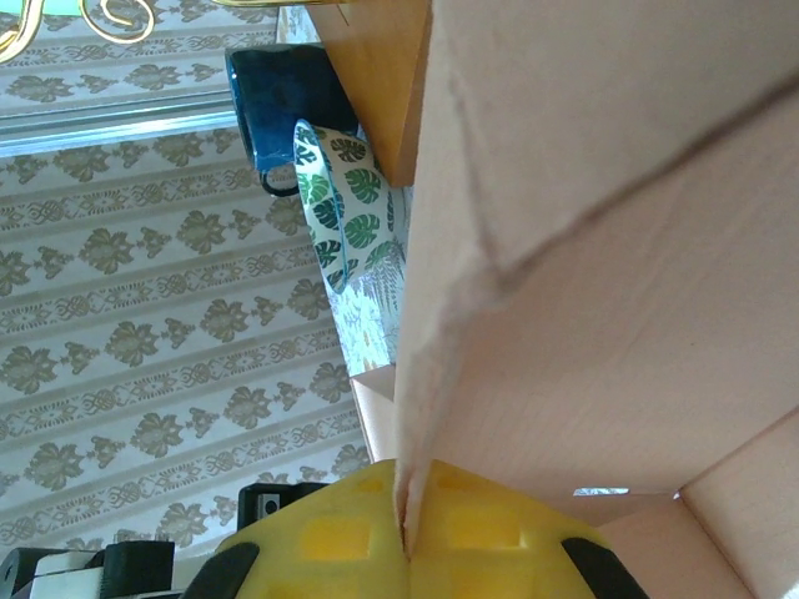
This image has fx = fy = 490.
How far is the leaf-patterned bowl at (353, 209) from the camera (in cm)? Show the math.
Actual size ≈ 9.0 cm
Edges: (332, 130), (371, 265)
Size in pixels = √((371 - 332)² + (265 - 130)²) = 141 px
Depth = focal length × actual size / size in pixels = 490 × 9.0 / 141 = 31.3 cm
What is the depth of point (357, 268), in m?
0.320
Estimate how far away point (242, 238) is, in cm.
77.2
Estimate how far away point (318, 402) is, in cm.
79.4
